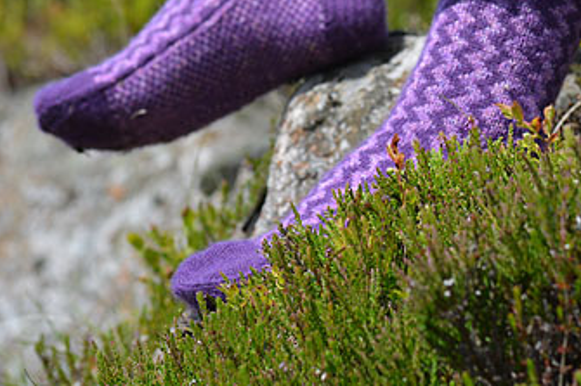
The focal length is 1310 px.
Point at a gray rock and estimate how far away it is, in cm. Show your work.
Position in the image: (333, 122)
Edges: (255, 232), (410, 35)
Apparent span = sqrt((410 - 255)**2 + (232 - 35)**2) = 251 px
Physical span ~ 19.7 cm
Depth = focal length * physical span / apparent span = 1310 * 19.7 / 251 = 102.8 cm
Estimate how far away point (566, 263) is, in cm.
64.5
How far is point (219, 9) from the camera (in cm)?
100.0
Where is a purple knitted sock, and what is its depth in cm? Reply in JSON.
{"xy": [451, 78], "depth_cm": 82.4}
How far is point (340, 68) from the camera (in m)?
1.079
